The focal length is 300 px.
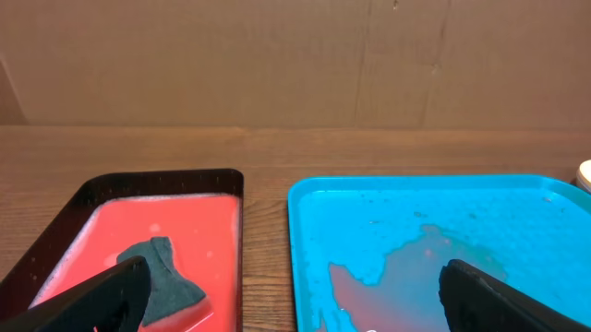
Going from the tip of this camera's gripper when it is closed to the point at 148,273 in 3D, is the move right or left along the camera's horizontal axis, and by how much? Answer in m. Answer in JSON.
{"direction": "left", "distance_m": 0.047}

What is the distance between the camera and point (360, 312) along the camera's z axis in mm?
263

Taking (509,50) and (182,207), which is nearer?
(182,207)

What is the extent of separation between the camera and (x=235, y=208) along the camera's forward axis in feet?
1.24

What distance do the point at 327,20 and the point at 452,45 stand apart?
0.799ft

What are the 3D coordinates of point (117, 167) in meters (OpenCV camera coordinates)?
(-0.280, 0.001, 0.467)

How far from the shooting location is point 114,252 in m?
0.31

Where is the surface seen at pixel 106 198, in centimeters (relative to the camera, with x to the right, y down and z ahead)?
(-23.6, 4.0, 37.0)

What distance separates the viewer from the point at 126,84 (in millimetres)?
583

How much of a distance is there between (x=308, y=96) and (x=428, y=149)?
0.817 feet

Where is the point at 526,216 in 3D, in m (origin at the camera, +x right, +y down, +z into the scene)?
(0.299, 0.064, 0.385)

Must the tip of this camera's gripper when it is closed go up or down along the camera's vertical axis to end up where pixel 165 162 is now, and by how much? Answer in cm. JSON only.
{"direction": "up", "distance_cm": 4.0}

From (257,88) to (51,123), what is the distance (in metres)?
0.44

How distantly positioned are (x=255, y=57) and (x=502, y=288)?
0.56 metres

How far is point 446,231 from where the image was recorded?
0.35 metres

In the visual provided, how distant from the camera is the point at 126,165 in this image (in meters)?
0.47

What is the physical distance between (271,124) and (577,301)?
52.1cm

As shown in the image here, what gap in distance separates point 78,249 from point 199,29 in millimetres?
410

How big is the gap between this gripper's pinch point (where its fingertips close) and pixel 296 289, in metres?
0.19

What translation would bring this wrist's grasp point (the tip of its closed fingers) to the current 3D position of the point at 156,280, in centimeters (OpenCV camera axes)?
(-11.6, 6.2, 15.5)

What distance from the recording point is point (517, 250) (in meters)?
0.33

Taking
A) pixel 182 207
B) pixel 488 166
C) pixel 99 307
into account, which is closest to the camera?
pixel 99 307

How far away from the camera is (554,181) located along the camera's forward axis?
0.43 m

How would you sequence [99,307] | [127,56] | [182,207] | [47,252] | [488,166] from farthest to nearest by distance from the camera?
[127,56] > [488,166] > [182,207] > [47,252] > [99,307]

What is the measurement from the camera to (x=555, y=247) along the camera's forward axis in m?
0.34

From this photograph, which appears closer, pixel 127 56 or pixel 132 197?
pixel 132 197

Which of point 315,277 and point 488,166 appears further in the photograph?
point 488,166
